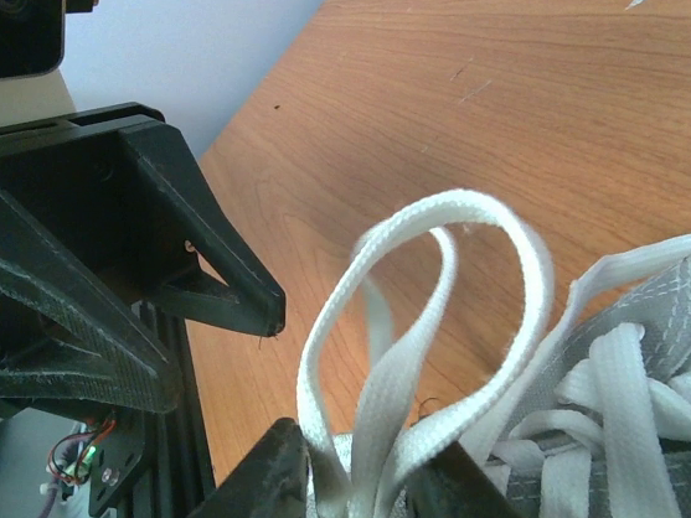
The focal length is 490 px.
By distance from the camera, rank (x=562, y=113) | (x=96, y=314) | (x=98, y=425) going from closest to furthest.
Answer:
(x=96, y=314)
(x=562, y=113)
(x=98, y=425)

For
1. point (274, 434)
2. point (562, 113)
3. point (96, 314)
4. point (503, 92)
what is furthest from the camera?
point (503, 92)

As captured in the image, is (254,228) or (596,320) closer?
(596,320)

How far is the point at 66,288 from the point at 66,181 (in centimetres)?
5.2

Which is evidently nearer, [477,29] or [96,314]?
[96,314]

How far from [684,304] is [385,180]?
0.670ft

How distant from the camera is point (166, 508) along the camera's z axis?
281 mm

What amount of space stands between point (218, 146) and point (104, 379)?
1.622 ft

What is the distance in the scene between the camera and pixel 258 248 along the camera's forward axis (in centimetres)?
36.9

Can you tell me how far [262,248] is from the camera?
36.5 centimetres

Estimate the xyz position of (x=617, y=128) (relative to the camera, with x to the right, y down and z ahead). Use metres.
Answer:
(0.110, -0.053, 0.195)

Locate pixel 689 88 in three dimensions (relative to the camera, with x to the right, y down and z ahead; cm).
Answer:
(12.9, -6.4, 18.1)

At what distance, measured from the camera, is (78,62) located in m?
0.551

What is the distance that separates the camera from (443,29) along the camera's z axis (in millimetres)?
337

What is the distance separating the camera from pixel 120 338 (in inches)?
4.29

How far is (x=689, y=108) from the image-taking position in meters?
0.177

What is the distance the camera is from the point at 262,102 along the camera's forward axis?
0.546 meters

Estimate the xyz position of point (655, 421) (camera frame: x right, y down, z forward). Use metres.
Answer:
(0.063, 0.033, 0.097)

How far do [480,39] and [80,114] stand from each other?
0.234m

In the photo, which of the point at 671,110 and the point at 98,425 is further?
the point at 98,425

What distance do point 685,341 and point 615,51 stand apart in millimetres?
166

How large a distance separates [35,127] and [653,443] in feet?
0.607

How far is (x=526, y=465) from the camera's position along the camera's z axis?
0.106m
